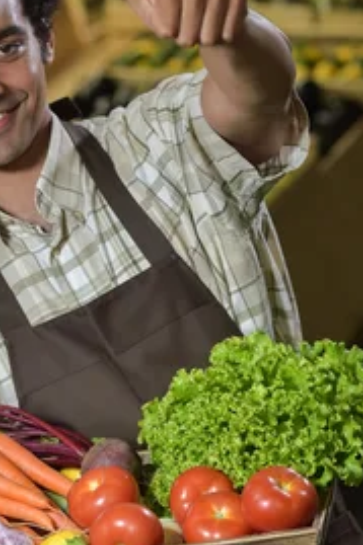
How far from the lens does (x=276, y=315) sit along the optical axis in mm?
2492

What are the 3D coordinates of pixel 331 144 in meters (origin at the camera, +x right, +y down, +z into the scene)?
(0.54, -0.46, 5.33)

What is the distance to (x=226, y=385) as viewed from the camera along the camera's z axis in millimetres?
2180

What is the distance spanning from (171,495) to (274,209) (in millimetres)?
2751

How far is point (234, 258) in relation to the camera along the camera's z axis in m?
2.40

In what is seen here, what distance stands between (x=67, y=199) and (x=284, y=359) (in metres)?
0.46

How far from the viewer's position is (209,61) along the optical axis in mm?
2217

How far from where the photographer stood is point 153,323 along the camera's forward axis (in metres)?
2.38

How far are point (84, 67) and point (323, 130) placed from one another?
1.24 meters

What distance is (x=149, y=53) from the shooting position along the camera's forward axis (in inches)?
231

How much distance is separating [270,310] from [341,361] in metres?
0.28

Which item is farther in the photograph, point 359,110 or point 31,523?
point 359,110

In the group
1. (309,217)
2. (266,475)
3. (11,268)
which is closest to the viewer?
(266,475)

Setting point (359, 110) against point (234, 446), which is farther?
point (359, 110)

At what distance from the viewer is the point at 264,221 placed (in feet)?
8.26

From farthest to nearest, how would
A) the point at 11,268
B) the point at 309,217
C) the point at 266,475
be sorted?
the point at 309,217 → the point at 11,268 → the point at 266,475

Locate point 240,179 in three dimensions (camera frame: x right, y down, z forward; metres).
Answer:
(0.10, -0.15, 2.38)

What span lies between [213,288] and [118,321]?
16 cm

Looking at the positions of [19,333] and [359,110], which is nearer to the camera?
[19,333]

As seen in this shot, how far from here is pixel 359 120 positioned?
5.53 metres

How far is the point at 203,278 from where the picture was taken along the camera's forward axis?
2.41 meters

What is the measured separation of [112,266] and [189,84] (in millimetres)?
328

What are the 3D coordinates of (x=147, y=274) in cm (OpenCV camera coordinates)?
(-6, 0, 240)
